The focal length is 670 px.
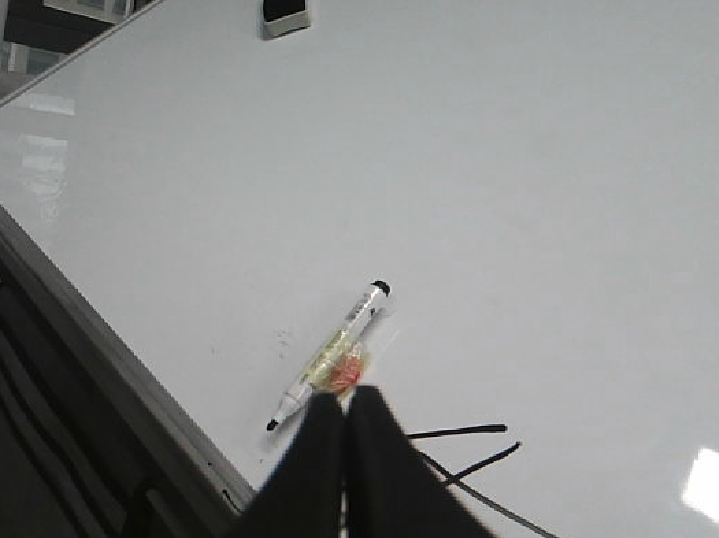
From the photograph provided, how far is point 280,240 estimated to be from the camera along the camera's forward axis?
57.4 cm

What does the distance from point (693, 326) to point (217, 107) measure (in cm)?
52.9

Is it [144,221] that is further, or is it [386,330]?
[144,221]

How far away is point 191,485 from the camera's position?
1.560 feet

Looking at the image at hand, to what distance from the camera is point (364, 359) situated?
18.51 inches

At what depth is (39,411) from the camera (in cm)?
72.8

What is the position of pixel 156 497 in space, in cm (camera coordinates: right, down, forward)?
(-17.3, 19.5, 57.7)

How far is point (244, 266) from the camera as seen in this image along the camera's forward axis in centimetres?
56.5

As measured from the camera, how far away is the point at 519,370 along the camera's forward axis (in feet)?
1.419

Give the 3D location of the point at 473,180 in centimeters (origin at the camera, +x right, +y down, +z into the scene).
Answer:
(9.4, -7.3, 55.3)

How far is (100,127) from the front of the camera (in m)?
0.780

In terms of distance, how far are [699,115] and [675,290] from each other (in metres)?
0.171

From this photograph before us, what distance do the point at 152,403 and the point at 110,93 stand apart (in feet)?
1.594

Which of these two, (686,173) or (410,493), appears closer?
(410,493)

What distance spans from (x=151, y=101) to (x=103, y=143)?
76 mm

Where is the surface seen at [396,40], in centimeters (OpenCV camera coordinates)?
(4.0, -24.6, 71.9)

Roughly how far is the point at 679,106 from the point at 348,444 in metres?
0.536

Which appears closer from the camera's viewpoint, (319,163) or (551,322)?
(551,322)

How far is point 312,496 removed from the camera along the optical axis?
80 mm

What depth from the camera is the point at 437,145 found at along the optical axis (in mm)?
593

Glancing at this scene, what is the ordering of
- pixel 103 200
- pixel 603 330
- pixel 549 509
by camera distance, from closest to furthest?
pixel 549 509 < pixel 603 330 < pixel 103 200

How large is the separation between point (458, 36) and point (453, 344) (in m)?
0.374

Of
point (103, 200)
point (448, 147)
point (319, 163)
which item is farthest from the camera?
point (103, 200)
